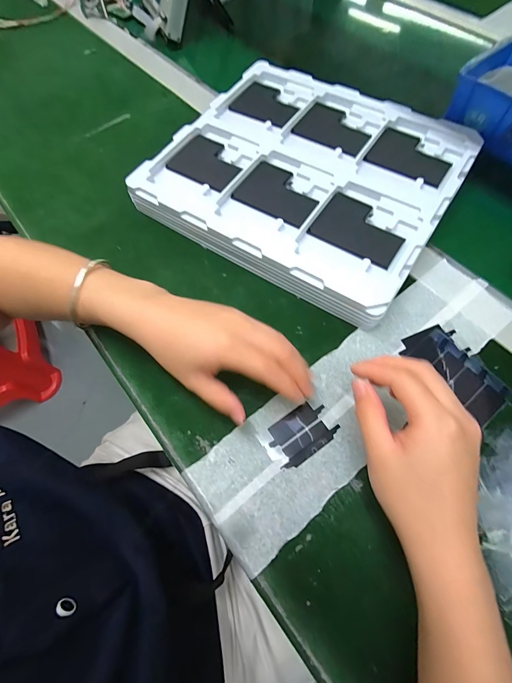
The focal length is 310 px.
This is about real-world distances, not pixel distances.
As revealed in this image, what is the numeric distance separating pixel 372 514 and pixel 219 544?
0.256 meters

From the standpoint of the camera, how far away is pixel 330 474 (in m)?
0.251

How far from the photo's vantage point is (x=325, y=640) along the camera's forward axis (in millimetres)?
209

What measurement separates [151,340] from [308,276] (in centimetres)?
15.5

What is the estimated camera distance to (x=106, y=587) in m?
0.220

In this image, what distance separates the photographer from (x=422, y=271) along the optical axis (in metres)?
0.322

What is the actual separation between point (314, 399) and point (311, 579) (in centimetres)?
13.3

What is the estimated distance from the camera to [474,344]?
28.9 cm

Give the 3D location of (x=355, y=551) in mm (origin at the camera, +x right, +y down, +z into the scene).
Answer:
(75, 157, 229)

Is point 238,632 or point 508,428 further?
point 238,632

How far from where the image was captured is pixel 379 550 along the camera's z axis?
0.748 ft

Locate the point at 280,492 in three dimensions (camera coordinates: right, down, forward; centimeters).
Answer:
(2.0, 12.2, 24.7)

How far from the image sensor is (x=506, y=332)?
29.1 centimetres

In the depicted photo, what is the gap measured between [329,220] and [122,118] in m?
0.369

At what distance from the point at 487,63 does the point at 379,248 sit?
1.003 ft

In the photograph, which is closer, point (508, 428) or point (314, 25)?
point (508, 428)

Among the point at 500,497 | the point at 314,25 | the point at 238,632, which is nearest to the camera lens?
the point at 500,497

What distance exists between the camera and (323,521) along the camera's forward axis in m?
0.237

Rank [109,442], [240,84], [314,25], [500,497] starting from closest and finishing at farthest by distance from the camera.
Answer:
1. [500,497]
2. [240,84]
3. [109,442]
4. [314,25]

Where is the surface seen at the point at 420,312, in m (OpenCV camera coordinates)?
(0.165, -0.029, 0.306)

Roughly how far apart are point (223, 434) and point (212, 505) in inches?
2.18

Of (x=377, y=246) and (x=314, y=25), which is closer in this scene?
(x=377, y=246)

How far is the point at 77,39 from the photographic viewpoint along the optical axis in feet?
1.846
